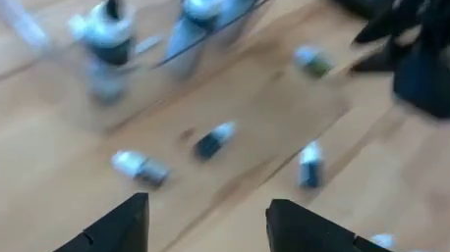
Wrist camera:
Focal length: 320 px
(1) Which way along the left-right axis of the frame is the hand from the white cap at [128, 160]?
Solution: Right
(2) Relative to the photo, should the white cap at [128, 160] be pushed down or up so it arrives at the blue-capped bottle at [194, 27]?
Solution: Up
